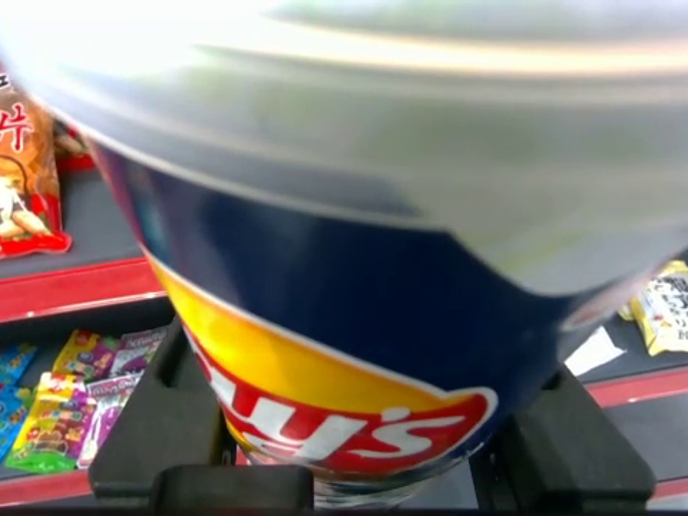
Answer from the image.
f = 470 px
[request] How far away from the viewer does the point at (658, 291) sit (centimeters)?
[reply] 84.0 centimeters
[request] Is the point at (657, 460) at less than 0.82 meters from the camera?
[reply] no
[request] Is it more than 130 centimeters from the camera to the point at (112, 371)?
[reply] no
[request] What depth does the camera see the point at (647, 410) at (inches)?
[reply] 46.0 inches
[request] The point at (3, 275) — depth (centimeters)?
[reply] 40.8 centimeters
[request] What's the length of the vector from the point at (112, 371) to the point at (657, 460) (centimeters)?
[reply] 115.5 centimeters
